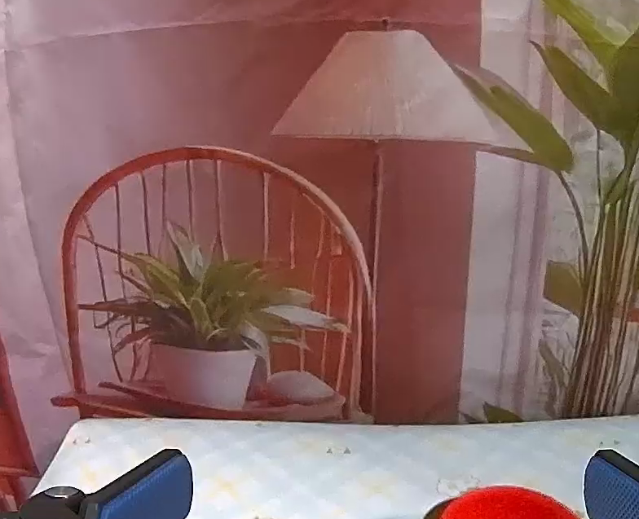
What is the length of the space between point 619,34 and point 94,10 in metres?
0.60

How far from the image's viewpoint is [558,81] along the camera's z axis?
61.0 cm

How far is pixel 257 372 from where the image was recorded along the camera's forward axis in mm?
764

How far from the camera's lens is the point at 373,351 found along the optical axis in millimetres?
742

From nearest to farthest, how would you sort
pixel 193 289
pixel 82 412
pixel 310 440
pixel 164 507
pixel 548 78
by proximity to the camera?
pixel 164 507
pixel 548 78
pixel 310 440
pixel 193 289
pixel 82 412

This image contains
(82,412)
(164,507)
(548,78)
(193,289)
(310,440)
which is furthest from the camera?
(82,412)

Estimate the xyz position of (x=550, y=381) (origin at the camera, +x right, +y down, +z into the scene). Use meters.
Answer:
(0.293, 0.154, 0.723)

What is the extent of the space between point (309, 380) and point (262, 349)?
7.2 cm

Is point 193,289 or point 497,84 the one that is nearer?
point 497,84

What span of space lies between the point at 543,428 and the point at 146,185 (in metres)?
0.55

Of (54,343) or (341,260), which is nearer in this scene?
(341,260)

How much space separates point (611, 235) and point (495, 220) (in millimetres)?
142

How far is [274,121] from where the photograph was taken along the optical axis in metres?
0.66

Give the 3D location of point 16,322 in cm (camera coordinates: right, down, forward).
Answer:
(-43.6, 8.1, 79.0)

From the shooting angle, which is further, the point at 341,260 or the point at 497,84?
the point at 341,260

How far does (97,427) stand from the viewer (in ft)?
2.29

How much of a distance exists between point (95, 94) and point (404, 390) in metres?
0.53

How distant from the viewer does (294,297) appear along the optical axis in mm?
729

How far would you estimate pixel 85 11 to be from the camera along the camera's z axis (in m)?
0.65

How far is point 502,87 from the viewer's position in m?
0.62

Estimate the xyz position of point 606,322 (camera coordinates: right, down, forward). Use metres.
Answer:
(0.352, 0.074, 0.685)

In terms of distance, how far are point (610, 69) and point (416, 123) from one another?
0.23 meters

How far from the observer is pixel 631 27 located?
1.890ft
